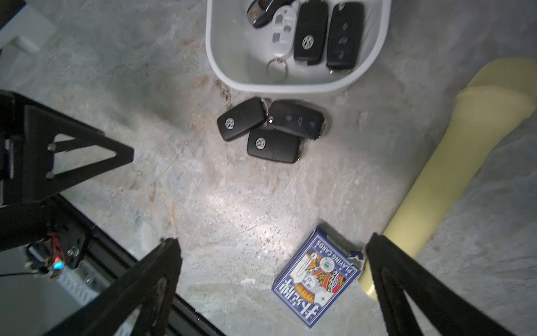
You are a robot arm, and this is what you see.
**Question:** Estimate the gripper-frame move that brings the fingertips to the storage box located at column 240, row 58. Answer in a sentence.
**Answer:** Measured from the fingertips in the gripper frame, the storage box located at column 240, row 58 lies 41 mm left, 96 mm up and 222 mm forward.

